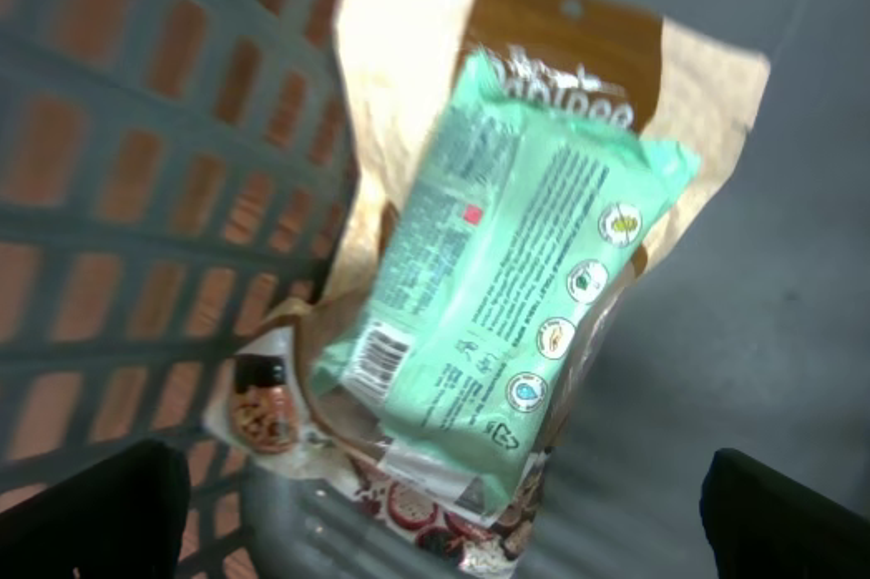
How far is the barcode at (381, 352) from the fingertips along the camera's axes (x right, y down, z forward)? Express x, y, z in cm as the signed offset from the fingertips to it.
(-1.8, -1.1, 8.0)
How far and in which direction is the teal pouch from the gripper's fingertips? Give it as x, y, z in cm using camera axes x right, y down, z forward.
(3.2, -6.2, 6.9)
